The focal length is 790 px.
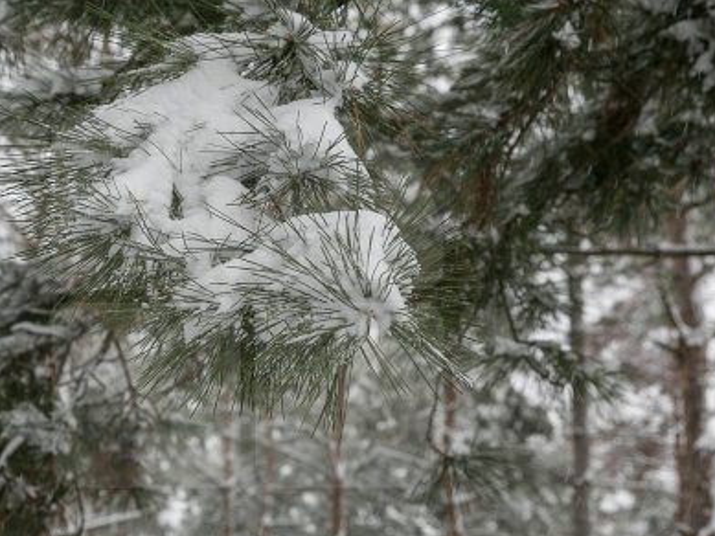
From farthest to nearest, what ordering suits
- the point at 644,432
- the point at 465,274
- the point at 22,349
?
the point at 644,432 → the point at 22,349 → the point at 465,274

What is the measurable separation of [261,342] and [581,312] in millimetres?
2489

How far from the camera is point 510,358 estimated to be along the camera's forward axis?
9.85ft

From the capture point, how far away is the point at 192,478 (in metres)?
11.2

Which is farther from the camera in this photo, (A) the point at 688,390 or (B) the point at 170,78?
(A) the point at 688,390

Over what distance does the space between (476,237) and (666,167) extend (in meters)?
0.93

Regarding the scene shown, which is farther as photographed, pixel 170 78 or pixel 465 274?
pixel 465 274

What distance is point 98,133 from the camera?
1.31m

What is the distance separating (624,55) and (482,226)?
2.39 ft

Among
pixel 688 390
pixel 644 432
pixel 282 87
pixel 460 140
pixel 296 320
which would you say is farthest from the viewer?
pixel 644 432

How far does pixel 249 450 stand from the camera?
11130 millimetres

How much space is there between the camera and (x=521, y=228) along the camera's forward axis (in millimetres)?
3048

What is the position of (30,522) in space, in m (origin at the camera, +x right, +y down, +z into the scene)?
(-1.25, 0.98, 2.85)

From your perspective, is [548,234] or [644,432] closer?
[548,234]

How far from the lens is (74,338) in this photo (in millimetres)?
3264

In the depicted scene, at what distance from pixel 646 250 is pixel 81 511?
2.54 metres

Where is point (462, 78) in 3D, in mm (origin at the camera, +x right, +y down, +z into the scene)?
(373, -696, 2992)

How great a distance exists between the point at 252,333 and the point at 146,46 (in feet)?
2.49

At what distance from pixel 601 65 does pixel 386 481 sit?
10679 millimetres

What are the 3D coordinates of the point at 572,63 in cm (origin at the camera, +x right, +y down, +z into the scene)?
(63, -61, 247)

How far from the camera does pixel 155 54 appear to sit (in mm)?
1564

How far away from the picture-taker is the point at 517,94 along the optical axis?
2672mm

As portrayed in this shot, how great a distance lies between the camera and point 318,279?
105 cm
